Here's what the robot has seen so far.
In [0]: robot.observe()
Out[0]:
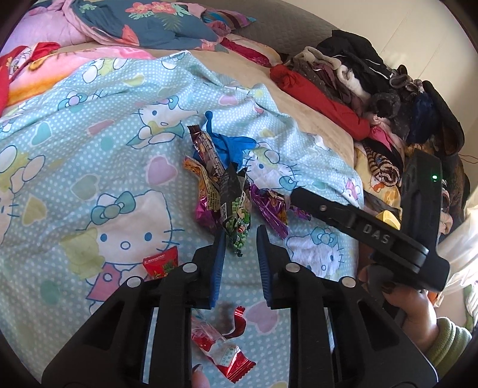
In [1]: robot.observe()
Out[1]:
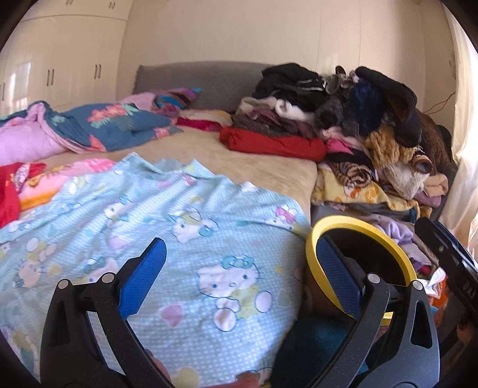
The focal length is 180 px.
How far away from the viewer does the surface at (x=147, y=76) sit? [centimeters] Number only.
163.3

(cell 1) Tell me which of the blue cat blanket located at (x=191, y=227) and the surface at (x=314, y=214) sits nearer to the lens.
blue cat blanket located at (x=191, y=227)

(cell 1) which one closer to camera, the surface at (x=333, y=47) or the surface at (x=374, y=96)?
surface at (x=374, y=96)

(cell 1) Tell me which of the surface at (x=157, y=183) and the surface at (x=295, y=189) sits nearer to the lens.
surface at (x=157, y=183)

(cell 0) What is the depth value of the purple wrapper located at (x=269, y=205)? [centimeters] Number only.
18.4

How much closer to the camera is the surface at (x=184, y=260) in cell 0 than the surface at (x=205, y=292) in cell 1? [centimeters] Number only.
8.6

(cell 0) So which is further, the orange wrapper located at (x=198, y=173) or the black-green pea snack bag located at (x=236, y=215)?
orange wrapper

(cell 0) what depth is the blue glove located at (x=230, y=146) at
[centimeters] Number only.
19.8

